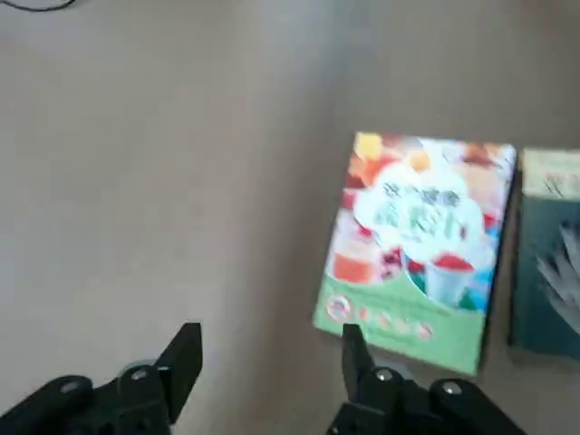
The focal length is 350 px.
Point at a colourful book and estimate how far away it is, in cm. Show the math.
Position in the image: (410, 269)
Opposite edges: (394, 350), (433, 139)
Size in pixels = √((433 - 394)² + (350 - 139)²) = 215 px
Actual size ≈ 23.9 cm
Depth = focal length × actual size / size in pixels = 350 × 23.9 / 215 = 38.9 cm
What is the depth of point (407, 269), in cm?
38.7
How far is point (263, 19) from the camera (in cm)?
51.8
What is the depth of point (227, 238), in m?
0.470
